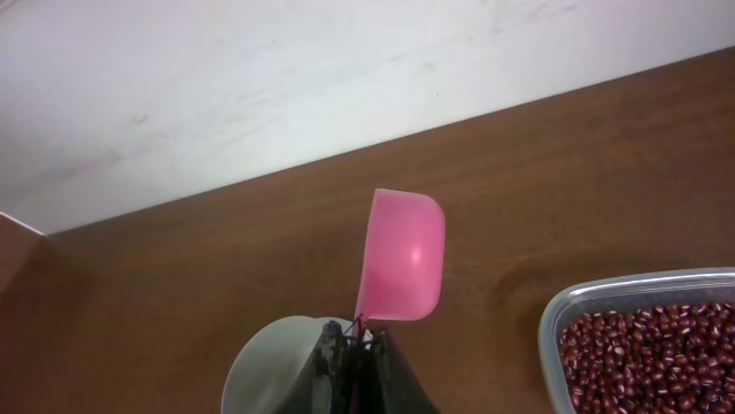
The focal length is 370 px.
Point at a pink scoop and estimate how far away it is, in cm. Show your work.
Location: (404, 242)
Opposite edges: (395, 318), (413, 193)
Span in pixels = √((413 − 395)² + (318 − 193)²) = 126 px
Actual span ≈ 3.6 cm
Distance from the camera = focal length × actual span ÷ span in pixels = 370 × 3.6 ÷ 126 = 10.6 cm
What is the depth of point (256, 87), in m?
0.536
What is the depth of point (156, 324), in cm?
54.1
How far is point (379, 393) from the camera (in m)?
0.061
